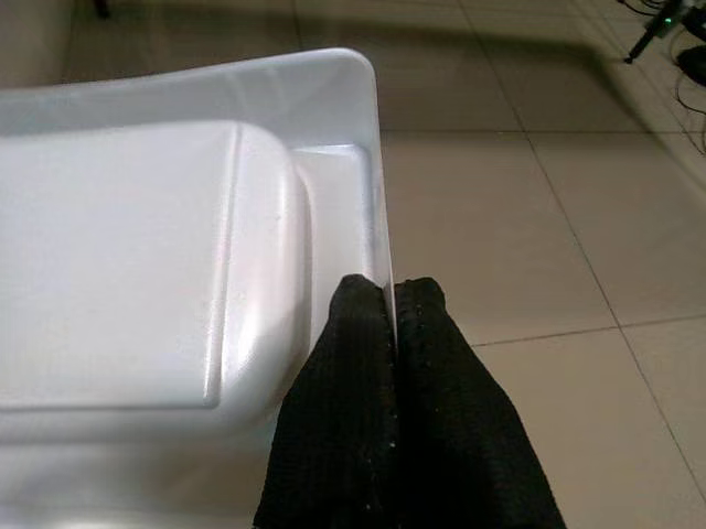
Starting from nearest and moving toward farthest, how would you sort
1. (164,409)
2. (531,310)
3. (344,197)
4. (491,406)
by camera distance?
(491,406) < (164,409) < (344,197) < (531,310)

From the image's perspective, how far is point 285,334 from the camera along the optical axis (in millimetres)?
95

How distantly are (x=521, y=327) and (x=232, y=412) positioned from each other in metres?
0.870

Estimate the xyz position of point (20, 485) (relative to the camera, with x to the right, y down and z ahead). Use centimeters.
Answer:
(-7.7, 5.3, 10.2)

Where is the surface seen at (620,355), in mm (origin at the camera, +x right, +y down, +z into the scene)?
(539, 197, 886)

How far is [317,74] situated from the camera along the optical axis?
13.7cm

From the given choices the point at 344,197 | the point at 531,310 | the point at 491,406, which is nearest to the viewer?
the point at 491,406

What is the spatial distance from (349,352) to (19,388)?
0.071 m

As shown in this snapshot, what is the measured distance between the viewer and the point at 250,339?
0.299 ft

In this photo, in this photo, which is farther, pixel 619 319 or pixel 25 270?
pixel 619 319

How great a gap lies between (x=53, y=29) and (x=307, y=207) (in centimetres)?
124.4

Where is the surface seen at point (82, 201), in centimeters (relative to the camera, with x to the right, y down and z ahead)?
(-6.7, -1.4, 10.8)

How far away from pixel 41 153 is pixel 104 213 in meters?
0.031

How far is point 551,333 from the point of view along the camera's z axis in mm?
880

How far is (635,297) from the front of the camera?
3.134ft

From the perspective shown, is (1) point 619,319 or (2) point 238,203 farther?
(1) point 619,319

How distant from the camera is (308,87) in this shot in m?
0.139

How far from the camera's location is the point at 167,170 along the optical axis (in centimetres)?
10.9

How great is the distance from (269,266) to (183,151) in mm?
39

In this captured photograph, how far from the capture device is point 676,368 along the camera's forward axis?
2.935ft

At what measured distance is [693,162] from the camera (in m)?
1.202

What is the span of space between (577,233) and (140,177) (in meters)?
1.061

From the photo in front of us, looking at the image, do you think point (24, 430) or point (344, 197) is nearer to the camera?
point (24, 430)
